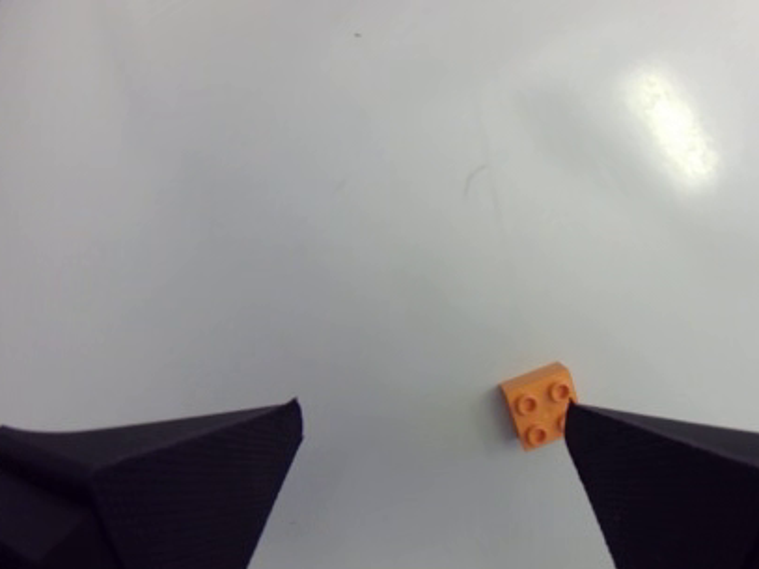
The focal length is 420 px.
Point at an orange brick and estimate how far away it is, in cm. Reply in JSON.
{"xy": [538, 392], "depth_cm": 18.4}
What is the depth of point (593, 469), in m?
0.091
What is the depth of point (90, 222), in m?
0.202
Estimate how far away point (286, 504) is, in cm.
20.9
